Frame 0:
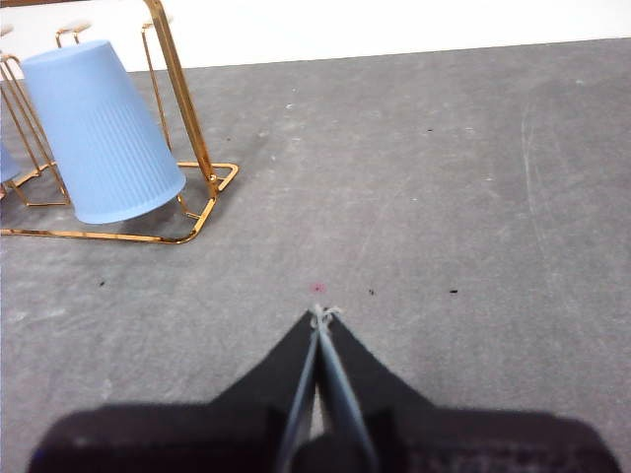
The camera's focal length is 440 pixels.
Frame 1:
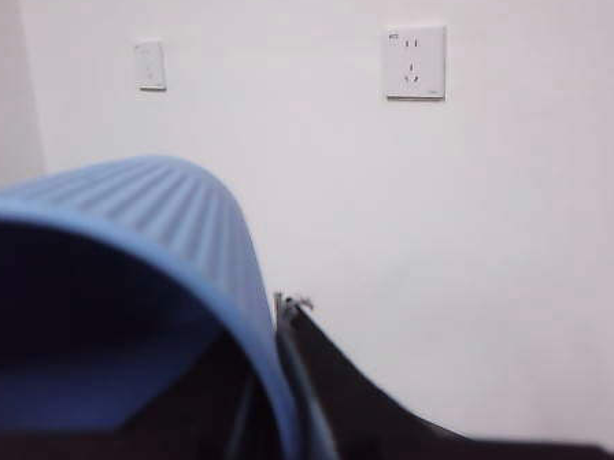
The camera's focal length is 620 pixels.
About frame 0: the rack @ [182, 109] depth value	352 mm
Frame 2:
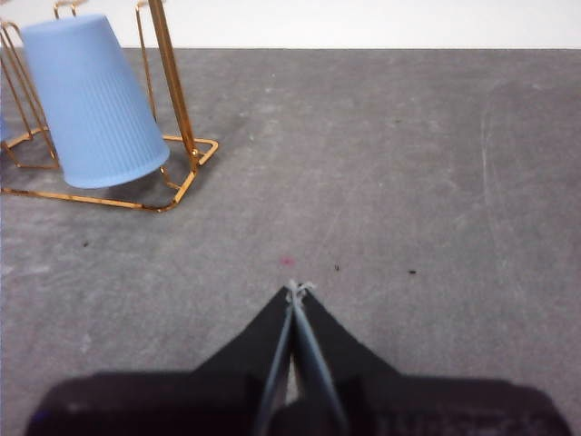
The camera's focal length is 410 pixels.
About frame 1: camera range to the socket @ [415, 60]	743 mm
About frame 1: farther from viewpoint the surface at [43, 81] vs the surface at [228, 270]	the surface at [43, 81]
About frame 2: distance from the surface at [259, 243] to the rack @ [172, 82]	157 mm
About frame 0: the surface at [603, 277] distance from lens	282 mm
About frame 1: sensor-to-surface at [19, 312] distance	164 mm
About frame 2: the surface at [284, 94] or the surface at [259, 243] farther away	the surface at [284, 94]
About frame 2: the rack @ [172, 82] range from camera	345 mm
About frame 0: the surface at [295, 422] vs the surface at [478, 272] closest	the surface at [295, 422]
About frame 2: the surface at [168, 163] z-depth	413 mm
